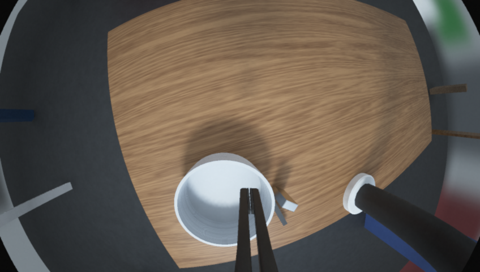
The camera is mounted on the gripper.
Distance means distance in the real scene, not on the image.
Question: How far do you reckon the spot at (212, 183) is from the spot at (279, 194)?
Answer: 10.0 centimetres

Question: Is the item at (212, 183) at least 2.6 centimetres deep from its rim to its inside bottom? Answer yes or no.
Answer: Yes

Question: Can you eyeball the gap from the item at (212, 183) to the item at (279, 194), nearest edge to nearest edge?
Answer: 1.1 centimetres

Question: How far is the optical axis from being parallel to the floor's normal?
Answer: 7°

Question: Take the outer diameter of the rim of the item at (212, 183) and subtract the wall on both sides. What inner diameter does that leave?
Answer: 11.8 centimetres

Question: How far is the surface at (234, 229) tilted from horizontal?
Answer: 88°

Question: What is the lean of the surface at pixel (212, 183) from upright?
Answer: 90°

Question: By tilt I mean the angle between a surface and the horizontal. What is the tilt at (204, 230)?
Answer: 89°

